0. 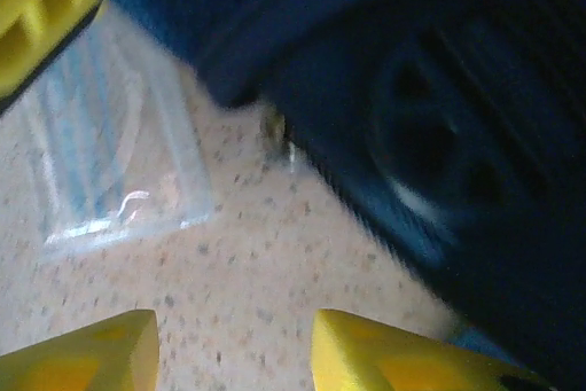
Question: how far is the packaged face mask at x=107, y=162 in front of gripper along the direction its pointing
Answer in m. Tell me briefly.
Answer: Estimated 0.107 meters.

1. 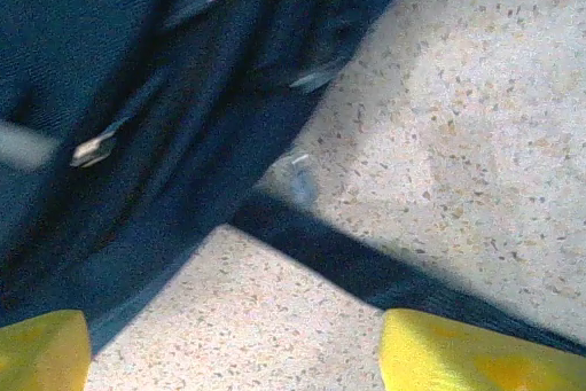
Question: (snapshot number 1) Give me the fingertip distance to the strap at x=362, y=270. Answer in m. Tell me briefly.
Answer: Around 0.124 meters, I'd say.

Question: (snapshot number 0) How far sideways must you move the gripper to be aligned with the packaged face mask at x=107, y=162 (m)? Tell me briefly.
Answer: Maybe 0.054 meters to the left.

